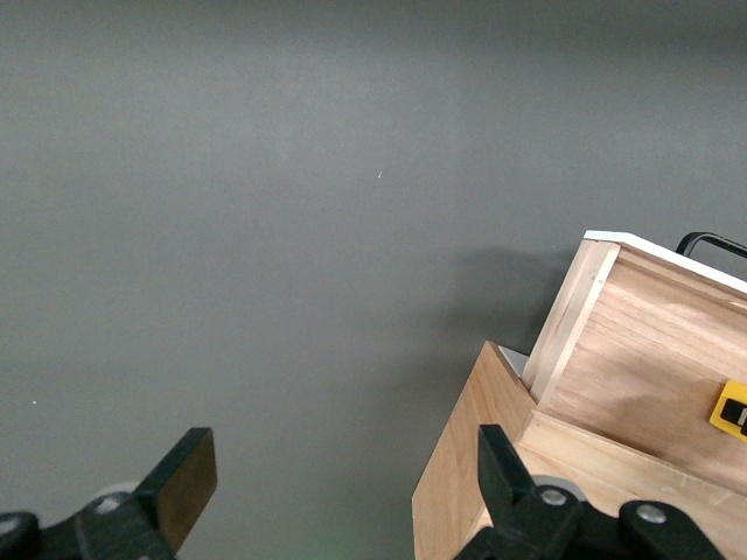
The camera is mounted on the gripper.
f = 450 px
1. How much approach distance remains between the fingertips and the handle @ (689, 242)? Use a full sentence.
The remaining forward travel before the fingers are even with the handle @ (689, 242) is 0.264 m.
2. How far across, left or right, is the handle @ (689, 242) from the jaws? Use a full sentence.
The side offset from the fingertips to the handle @ (689, 242) works out to 0.302 m right.
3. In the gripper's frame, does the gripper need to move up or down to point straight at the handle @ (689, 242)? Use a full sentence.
In the end effector's frame, pointing straight at the handle @ (689, 242) requires the gripper to move up.
